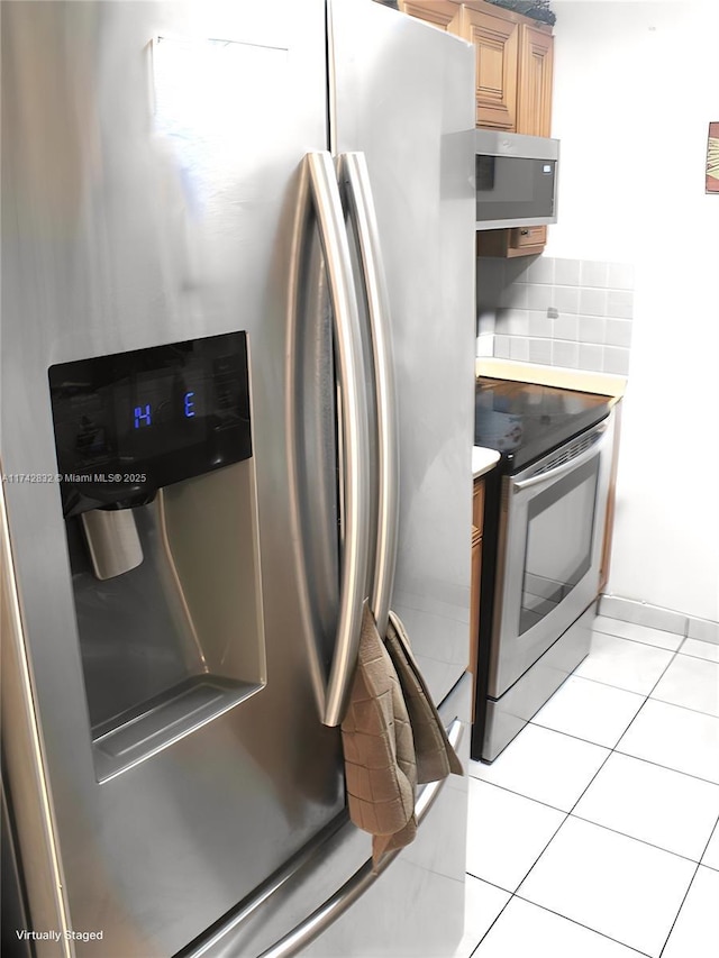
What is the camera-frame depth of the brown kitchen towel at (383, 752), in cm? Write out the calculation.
Edge pixels: (366, 606), (388, 852)
Physical size across the line of sight ≈ 31.2 cm
Apparent size = √((388 − 366)² + (852 − 606)²) = 247 px
Focal length ≈ 870 px
Depth = focal length × physical size ÷ apparent size = 870 × 31.2 ÷ 247 = 109.9 cm
